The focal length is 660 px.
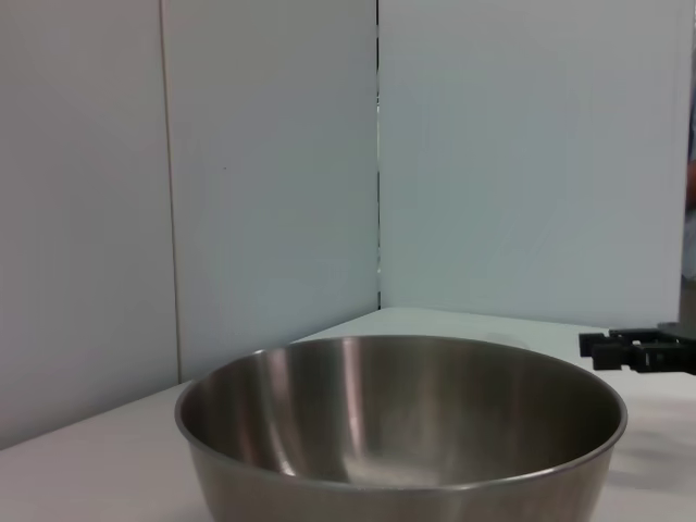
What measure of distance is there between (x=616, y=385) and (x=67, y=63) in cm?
54.9

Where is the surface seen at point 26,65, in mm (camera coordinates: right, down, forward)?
(-237, -150, 506)

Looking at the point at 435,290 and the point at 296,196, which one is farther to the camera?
the point at 435,290

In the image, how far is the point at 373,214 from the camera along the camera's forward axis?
0.95m

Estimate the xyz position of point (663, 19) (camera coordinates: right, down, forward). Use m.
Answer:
(0.362, -0.275, 0.750)

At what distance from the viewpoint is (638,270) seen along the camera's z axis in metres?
0.80

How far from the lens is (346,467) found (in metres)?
0.41

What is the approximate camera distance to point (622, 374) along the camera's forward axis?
64.7cm

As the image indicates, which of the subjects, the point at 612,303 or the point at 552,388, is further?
the point at 612,303

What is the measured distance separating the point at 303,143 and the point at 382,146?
0.18m

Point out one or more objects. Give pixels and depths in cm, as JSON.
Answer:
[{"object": "bowl", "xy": [402, 436], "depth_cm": 42.3}]

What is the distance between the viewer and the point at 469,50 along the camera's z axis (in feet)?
2.84

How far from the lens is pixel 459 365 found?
424 millimetres

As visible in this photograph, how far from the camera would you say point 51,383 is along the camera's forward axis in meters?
0.54

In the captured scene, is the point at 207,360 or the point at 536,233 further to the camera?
the point at 536,233

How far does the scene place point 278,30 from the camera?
0.75 m

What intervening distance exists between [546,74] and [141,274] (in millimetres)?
542

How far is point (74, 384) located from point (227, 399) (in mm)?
245
